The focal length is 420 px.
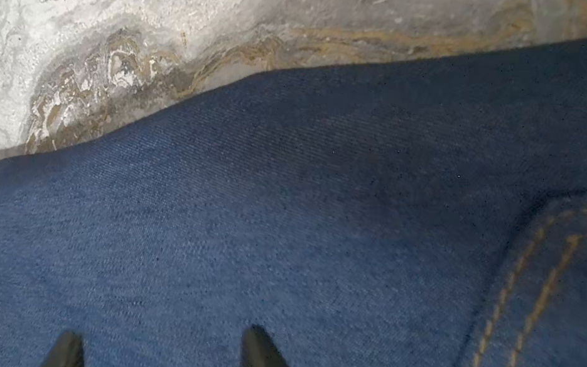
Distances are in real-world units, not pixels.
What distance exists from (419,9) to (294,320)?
10.2 centimetres

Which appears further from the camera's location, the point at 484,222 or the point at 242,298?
the point at 242,298

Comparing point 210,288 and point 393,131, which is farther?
point 210,288

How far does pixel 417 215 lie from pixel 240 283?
0.194ft

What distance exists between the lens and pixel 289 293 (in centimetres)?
14.9

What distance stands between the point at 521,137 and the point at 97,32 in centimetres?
16.2

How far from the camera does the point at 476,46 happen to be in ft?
0.473

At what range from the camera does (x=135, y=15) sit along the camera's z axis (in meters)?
0.170

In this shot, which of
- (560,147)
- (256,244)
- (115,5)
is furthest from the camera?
(115,5)

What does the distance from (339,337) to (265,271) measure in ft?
0.094

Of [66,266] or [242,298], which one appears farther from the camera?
[66,266]

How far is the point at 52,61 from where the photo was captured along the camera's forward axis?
0.613 ft

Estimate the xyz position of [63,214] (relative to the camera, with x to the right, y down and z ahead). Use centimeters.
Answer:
(-9.9, 1.4, 16.7)

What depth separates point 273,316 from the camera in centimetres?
15.3

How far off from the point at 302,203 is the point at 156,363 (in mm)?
90

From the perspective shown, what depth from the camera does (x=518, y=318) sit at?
0.444ft

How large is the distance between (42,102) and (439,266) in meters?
0.184

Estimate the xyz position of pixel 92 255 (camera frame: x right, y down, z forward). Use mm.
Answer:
(-83, 29, 167)

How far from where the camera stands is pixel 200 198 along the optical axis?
0.479 ft

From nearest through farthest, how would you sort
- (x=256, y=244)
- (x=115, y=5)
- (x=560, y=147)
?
(x=560, y=147) → (x=256, y=244) → (x=115, y=5)

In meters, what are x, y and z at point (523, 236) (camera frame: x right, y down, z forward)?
(0.054, 0.011, 0.130)

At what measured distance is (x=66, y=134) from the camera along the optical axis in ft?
0.628

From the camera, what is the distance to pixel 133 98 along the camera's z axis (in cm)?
17.8
